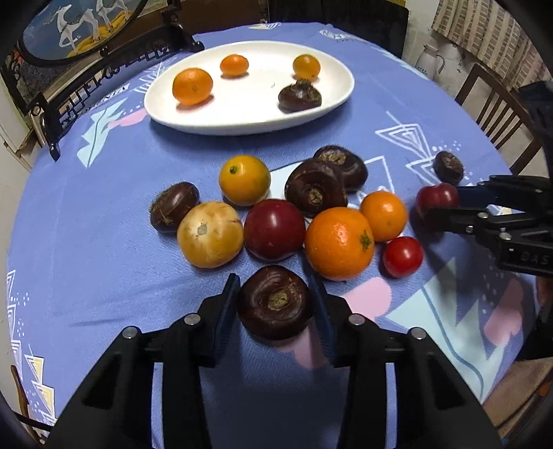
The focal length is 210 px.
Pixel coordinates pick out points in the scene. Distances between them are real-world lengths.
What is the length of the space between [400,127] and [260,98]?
170 millimetres

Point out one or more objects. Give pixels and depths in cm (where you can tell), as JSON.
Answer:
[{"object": "dark brown water chestnut", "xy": [275, 302]}, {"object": "red plum", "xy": [275, 229], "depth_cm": 11.6}, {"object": "cherry tomato", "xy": [403, 256], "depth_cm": 11.7}, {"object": "white oval plate", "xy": [242, 117]}, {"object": "wooden chair", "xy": [498, 114]}, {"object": "pale yellow fruit", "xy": [210, 234], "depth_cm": 11.7}]

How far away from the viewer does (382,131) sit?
0.645 feet

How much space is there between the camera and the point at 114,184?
17.3cm

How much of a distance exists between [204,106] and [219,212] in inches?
6.33

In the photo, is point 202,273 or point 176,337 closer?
point 176,337

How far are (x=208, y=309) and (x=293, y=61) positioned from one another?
286mm

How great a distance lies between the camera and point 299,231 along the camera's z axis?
12.2 centimetres

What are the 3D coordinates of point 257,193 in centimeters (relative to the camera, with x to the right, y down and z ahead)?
(-1.1, -2.2, 14.2)

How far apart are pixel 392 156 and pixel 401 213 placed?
3.62 inches

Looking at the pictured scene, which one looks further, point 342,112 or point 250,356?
point 342,112

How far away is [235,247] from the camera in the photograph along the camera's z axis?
0.123 metres

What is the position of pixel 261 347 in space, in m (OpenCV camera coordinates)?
(-0.008, 0.074, 0.116)

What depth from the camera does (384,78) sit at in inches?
10.11

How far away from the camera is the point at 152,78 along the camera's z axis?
285 millimetres

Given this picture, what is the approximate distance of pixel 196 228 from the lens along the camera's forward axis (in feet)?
0.388

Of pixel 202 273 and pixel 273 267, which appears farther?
pixel 202 273

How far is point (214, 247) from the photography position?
11.7cm
